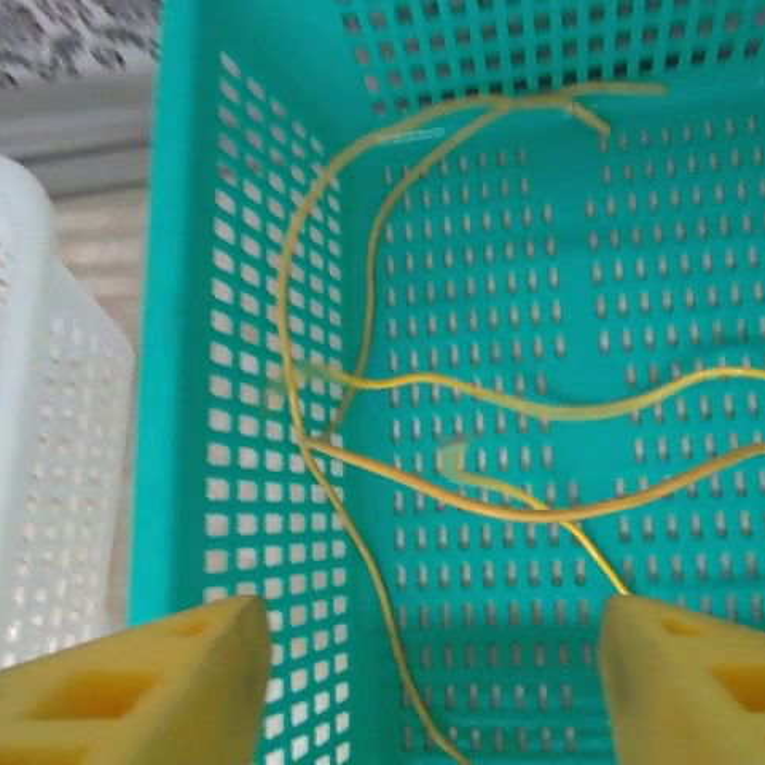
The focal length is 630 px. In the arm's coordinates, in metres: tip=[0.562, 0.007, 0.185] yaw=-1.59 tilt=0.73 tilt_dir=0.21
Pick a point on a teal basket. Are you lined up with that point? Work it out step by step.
Teal basket: at (177, 399)
Where the gripper would land if it went straight down: (515, 579)
Gap right in the picture ~ -0.086 m
Gap up in the picture ~ 0.053 m
Picture right, in the arm's axes = (cos(yaw), sin(yaw)) = (cos(-1.59), sin(-1.59)) = (-0.019, -1.000)
Picture up, in the arm's axes = (-sin(yaw), cos(yaw)) = (1.000, -0.019)
Move = gap right * picture right + gap up * picture up = -0.086 * (-0.019, -1.000) + 0.053 * (1.000, -0.019) = (0.055, 0.085) m
Goal = tip + move = (0.562, 0.007) + (0.055, 0.085) = (0.617, 0.092) m
Length of the move = sqrt(0.055**2 + 0.085**2) = 0.101 m
Lined up (within 0.02 m)? 0.101 >= 0.02, so no
